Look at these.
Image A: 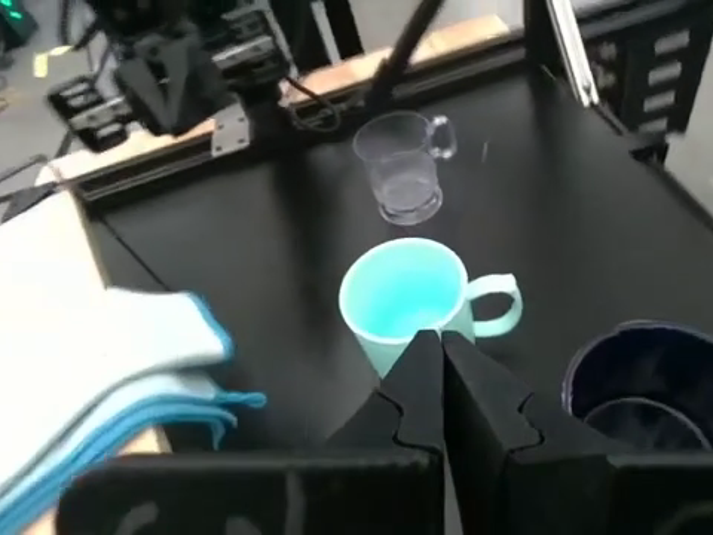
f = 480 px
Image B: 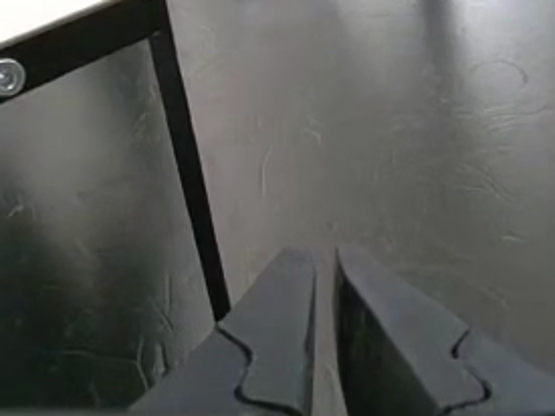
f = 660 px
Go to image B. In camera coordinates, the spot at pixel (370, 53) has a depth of 385 millimetres.
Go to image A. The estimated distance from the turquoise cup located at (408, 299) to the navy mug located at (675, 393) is 184 millimetres.
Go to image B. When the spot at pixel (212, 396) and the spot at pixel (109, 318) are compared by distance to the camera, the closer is the spot at pixel (212, 396).
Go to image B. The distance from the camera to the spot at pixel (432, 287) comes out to 247 millimetres.
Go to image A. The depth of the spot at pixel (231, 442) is 386 millimetres.
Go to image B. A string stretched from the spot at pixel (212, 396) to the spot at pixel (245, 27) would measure 397 millimetres.
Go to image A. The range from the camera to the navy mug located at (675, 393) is 280 millimetres.
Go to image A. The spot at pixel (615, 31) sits 586 millimetres from the camera.
